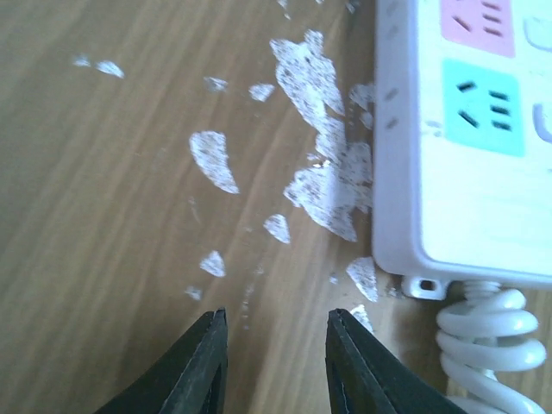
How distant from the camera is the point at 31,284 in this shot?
4.19 inches

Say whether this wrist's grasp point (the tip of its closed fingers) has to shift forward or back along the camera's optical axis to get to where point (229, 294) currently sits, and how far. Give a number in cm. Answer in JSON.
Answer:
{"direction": "forward", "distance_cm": 2.3}

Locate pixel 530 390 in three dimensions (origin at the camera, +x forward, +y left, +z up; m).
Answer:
(0.135, -0.103, -0.072)

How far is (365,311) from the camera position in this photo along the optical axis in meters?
0.128

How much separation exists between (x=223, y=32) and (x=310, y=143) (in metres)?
0.060

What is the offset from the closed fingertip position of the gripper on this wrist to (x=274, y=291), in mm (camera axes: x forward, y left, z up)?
(27, 1, 5)

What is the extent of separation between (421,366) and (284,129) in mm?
106

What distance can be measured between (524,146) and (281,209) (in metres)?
0.091

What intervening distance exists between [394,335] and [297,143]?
0.084 metres

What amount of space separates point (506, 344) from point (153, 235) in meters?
0.123

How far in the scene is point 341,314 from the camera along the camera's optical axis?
0.088 metres

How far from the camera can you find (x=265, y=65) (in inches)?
5.59

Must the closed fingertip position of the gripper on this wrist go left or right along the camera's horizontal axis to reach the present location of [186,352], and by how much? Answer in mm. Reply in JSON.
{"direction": "left", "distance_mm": 19}

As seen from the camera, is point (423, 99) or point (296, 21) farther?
point (296, 21)

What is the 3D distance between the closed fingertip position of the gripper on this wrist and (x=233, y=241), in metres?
0.039

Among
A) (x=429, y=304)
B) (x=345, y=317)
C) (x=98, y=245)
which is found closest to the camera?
(x=345, y=317)

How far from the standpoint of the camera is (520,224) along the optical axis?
4.39 inches

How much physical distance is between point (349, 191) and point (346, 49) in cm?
6.7

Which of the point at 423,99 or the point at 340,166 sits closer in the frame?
the point at 423,99

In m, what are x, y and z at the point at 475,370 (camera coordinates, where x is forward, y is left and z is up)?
(0.111, -0.066, -0.053)

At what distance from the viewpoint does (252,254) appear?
0.123 metres

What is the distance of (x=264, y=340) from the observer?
0.386 ft

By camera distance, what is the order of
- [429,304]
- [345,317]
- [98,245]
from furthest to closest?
[429,304] → [98,245] → [345,317]

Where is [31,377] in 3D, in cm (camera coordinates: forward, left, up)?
(10.1, 7.3, -5.0)

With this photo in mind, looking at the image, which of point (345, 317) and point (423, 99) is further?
point (423, 99)

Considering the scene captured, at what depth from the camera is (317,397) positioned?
0.117 meters

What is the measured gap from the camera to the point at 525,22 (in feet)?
0.445
